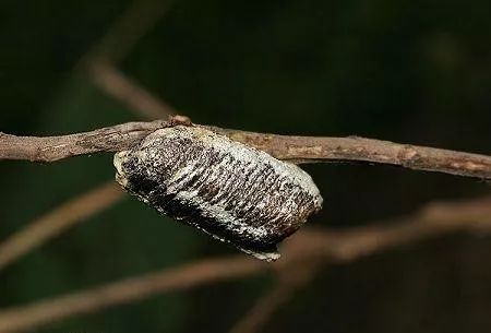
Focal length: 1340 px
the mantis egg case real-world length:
2.3 centimeters.
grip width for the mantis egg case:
1.1 centimeters.
